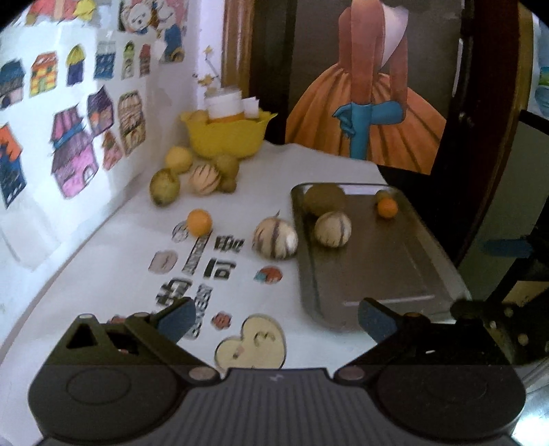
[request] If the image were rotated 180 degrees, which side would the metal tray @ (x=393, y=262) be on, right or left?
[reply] left
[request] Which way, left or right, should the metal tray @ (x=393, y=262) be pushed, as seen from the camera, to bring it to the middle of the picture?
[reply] left
